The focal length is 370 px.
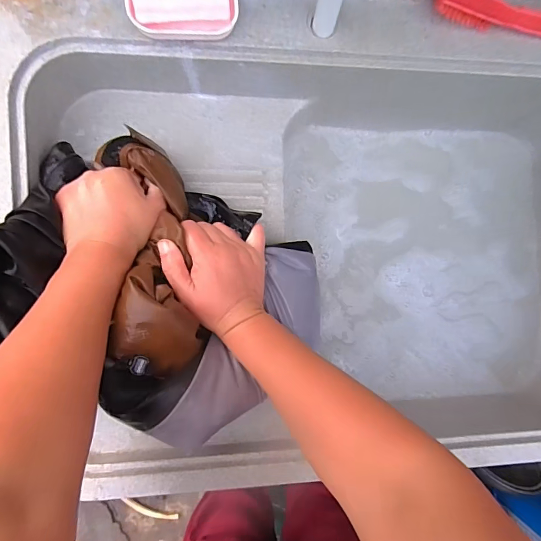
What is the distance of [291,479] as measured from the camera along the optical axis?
422 mm

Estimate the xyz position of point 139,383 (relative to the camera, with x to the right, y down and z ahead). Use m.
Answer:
(-0.122, 0.107, 0.349)

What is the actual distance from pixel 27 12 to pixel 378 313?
22.18 inches

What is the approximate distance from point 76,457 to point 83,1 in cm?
44.3

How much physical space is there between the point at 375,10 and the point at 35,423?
521 millimetres

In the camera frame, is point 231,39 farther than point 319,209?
No

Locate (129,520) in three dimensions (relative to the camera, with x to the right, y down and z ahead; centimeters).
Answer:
(-48.0, 85.8, 125.2)

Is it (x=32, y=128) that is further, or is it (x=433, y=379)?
(x=433, y=379)

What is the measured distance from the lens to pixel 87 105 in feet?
1.602

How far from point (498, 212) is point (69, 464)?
656mm

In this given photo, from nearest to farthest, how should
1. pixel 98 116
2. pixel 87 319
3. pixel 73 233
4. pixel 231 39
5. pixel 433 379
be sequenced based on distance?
pixel 87 319
pixel 73 233
pixel 231 39
pixel 98 116
pixel 433 379

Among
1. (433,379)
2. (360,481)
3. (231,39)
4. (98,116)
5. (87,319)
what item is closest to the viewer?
(360,481)

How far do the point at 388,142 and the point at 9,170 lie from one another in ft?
1.685

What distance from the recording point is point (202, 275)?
1.265ft

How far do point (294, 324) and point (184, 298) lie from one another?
5.31 inches

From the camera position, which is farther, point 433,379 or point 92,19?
point 433,379

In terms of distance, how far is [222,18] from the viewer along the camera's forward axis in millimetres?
406

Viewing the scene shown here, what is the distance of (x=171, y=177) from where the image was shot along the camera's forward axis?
0.439m

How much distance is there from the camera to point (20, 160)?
1.358ft

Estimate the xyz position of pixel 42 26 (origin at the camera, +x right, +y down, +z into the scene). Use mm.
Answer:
(-235, -251, 412)

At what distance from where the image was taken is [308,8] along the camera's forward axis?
17.09 inches

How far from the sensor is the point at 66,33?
41.3cm

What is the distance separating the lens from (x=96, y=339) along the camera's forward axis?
12.72 inches
